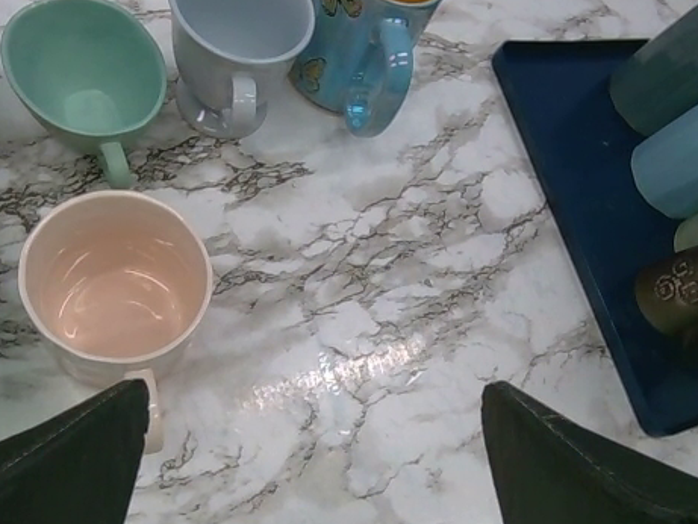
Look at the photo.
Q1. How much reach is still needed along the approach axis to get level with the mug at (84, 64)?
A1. 28.6 cm.

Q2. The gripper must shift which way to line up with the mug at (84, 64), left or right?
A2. For the mug at (84, 64), it's left.

